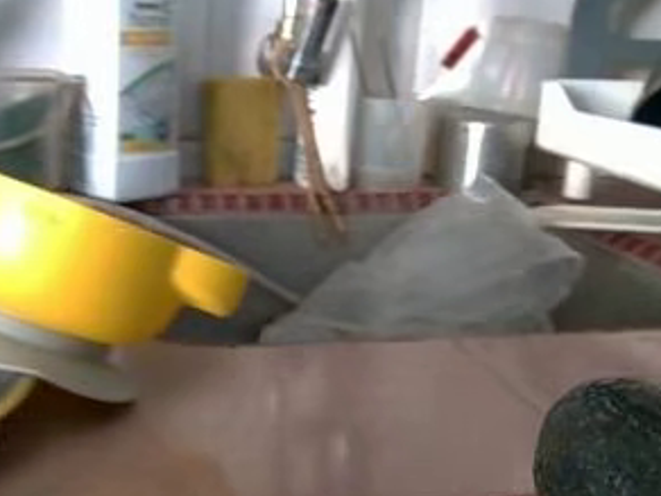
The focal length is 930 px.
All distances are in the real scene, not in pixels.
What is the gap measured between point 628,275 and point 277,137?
0.966 feet

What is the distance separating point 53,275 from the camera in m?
0.31

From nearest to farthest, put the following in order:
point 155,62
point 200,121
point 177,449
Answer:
point 177,449 < point 155,62 < point 200,121

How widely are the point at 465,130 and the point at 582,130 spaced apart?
99mm

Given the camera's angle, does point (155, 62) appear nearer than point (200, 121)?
Yes

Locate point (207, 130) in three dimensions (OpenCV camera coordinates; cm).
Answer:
(-10.3, -9.7, 76.2)

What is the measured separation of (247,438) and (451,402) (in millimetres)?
92

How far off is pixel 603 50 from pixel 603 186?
0.12 metres

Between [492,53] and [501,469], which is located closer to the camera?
[501,469]

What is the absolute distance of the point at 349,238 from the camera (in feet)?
2.49

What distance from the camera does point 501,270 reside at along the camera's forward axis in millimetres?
650

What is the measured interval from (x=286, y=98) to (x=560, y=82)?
0.23 metres

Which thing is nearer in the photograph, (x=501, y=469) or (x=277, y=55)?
(x=501, y=469)

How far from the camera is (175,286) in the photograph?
1.091 ft

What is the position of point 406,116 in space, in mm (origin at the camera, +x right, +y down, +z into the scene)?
(59, -107, 783)

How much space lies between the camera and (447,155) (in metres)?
0.81

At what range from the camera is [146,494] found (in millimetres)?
286

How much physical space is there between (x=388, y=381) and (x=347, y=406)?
33mm

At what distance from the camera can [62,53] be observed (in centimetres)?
73.0

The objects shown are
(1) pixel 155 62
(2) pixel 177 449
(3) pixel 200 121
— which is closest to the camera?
(2) pixel 177 449

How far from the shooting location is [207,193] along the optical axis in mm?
735

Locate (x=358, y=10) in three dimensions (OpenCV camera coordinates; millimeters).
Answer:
(19, -182, 736)

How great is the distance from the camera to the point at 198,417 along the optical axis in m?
0.34
